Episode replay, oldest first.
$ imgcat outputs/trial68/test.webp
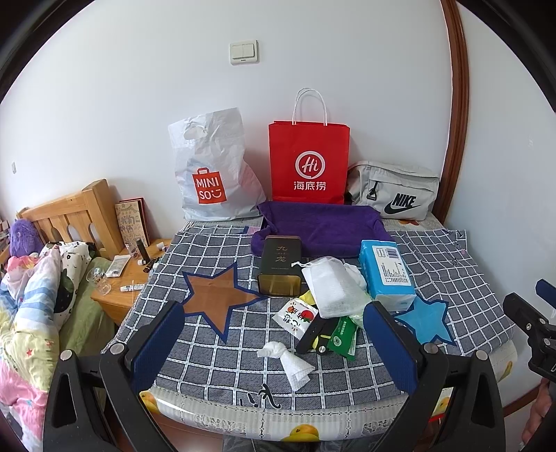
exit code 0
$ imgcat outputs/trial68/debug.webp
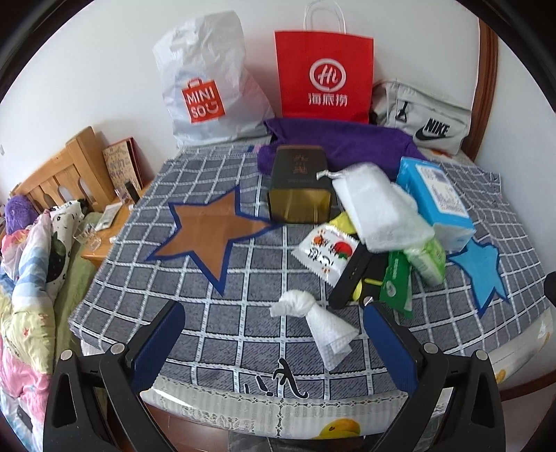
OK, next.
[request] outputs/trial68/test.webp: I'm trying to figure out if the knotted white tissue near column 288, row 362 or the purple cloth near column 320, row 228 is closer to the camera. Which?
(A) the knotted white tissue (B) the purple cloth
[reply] (A) the knotted white tissue
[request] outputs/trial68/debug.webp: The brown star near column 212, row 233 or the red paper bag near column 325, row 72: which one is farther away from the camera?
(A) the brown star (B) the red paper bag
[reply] (B) the red paper bag
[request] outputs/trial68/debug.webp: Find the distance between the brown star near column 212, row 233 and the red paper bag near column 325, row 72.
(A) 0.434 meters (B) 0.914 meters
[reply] (A) 0.434 meters
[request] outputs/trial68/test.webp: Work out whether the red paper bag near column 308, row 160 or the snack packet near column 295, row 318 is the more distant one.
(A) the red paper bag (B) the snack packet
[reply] (A) the red paper bag
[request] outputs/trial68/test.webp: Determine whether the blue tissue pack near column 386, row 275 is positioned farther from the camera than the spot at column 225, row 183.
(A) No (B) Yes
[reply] (A) No
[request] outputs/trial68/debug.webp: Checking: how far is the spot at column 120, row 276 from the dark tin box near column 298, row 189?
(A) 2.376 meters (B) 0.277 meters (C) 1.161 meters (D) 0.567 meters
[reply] (B) 0.277 meters
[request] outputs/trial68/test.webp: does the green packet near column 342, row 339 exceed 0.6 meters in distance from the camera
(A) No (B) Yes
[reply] (A) No
